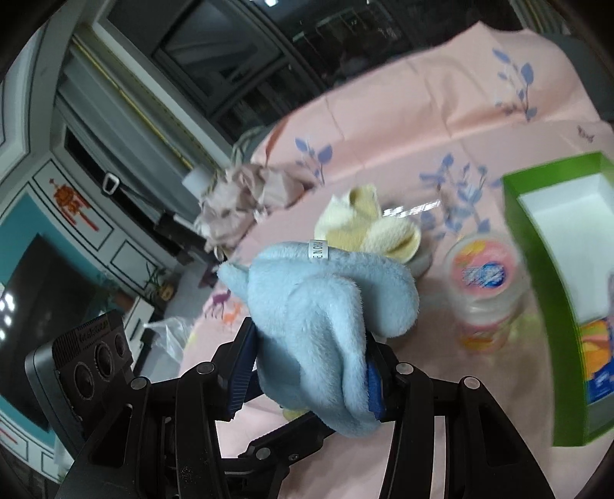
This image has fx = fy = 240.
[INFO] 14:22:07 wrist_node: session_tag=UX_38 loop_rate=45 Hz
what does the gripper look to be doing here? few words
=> picking up a soft, fuzzy item
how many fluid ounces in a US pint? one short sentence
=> A US pint is 16 US fluid ounces.
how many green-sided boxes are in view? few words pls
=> just one
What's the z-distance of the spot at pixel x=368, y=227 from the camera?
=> ~25.3 centimeters
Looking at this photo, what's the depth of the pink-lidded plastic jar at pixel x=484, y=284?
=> ~11.2 centimeters
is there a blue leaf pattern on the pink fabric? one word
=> Yes
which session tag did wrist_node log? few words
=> UX_38
